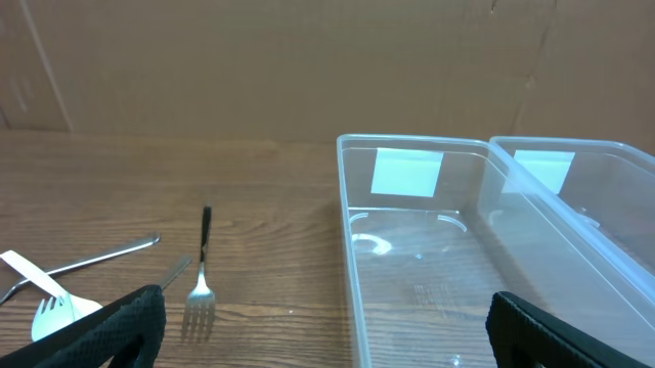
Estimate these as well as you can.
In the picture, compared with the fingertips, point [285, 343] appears lower.
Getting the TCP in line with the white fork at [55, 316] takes 20.9 cm to the left and 13.0 cm down.
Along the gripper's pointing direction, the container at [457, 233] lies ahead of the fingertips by 26.5 cm.
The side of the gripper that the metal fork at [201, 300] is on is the left.
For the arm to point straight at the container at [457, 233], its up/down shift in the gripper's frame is 15.7 cm down.
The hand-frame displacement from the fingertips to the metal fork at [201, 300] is 11.4 cm to the left, 15.0 cm down and 14.9 cm forward.
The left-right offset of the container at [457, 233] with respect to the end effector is 15.6 cm to the right.
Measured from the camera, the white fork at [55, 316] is 25.3 cm away.
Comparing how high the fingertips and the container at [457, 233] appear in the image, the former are lower.
